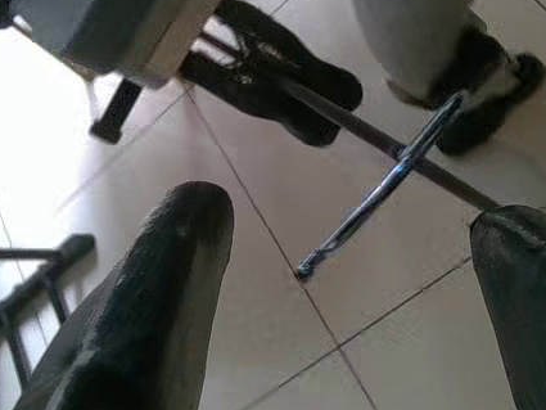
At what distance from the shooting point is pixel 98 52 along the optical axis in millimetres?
124

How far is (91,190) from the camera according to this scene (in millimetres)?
1116

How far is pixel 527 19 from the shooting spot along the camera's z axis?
73.0cm

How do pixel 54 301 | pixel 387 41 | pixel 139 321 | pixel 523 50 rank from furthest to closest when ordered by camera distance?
pixel 54 301, pixel 523 50, pixel 387 41, pixel 139 321

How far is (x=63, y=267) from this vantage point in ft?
3.678

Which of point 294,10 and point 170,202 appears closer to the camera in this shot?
point 170,202

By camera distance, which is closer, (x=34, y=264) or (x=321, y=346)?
(x=321, y=346)

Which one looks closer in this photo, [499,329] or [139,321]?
[139,321]

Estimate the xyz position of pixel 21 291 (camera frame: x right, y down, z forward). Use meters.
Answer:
(-0.521, 0.176, 1.137)

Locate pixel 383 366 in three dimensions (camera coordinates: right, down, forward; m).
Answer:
(0.167, 0.244, 0.809)

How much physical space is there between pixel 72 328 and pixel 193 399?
23mm

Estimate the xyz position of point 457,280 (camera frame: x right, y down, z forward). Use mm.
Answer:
(267, 109, 759)

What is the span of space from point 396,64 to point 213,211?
39.0 cm

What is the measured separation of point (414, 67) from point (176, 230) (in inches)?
15.99

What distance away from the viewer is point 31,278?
113.4 centimetres

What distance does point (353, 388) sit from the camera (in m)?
0.829

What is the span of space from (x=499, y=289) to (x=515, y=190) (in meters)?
0.700

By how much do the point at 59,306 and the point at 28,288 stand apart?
0.091 meters

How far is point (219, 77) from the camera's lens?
0.684ft

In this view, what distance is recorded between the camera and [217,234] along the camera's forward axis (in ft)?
0.291

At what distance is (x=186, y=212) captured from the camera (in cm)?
8.1

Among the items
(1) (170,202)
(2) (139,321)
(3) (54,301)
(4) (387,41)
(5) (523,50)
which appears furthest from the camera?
(3) (54,301)

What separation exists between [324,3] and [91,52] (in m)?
0.846
